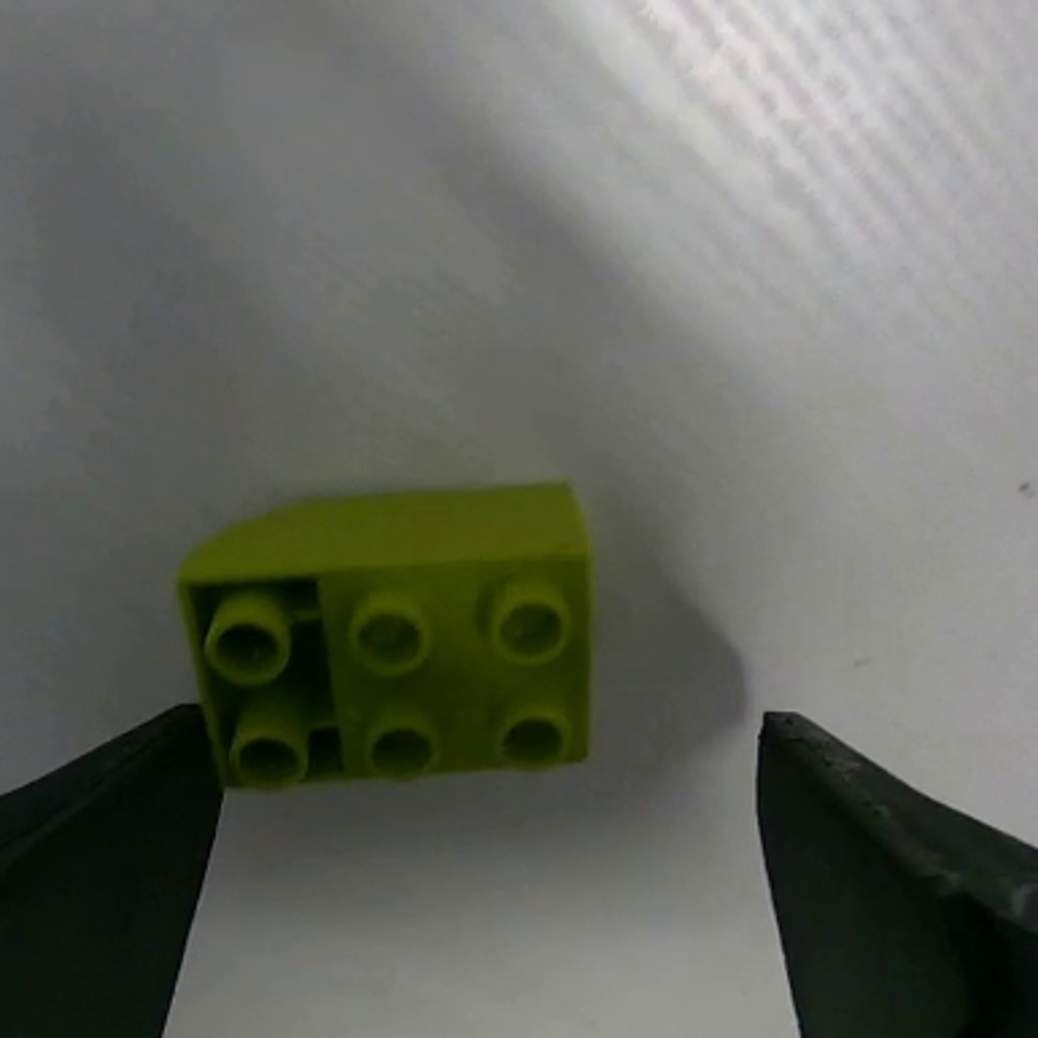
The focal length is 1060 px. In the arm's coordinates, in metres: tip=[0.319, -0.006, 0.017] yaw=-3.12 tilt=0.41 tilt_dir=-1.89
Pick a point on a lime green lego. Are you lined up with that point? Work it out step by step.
Lime green lego: at (376, 637)
Going straight down, the gripper lands at: (483, 733)
Error right in the picture ≈ -0.013 m
Error up in the picture ≈ 0.024 m
Picture right, in the arm's axes = (cos(yaw), sin(yaw)) = (cos(-3.12), sin(-3.12)) = (-1.000, -0.022)
Picture up, in the arm's axes = (-sin(yaw), cos(yaw)) = (0.022, -1.000)
Move = error right × picture right + error up × picture up = -0.013 × (-1.000, -0.022) + 0.024 × (0.022, -1.000) = (0.014, -0.024) m
Goal = tip + move = (0.319, -0.006) + (0.014, -0.024) = (0.333, -0.030) m
Length of the move = √(0.014² + (-0.024)²) = 0.028 m
Lined up (within 0.02 m)? 0.028 ≥ 0.02, so no
